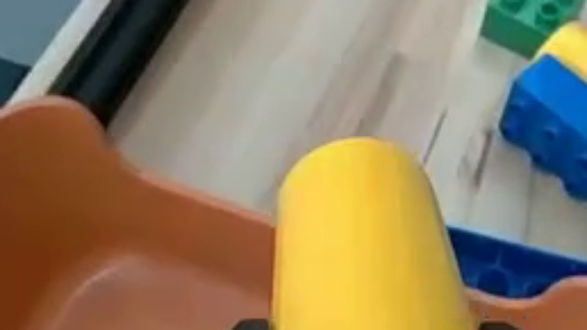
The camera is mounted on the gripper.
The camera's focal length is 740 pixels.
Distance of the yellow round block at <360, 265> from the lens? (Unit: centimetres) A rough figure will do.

Roughly 10 centimetres from the viewpoint.

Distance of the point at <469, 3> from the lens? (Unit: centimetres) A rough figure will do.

Roughly 33 centimetres from the viewpoint.

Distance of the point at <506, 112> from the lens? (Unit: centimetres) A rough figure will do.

Roughly 28 centimetres from the viewpoint.

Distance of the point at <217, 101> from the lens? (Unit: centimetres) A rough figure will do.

Roughly 31 centimetres from the viewpoint.

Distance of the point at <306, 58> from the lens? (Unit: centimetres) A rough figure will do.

Roughly 32 centimetres from the viewpoint.

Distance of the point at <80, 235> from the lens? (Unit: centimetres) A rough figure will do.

Roughly 25 centimetres from the viewpoint.

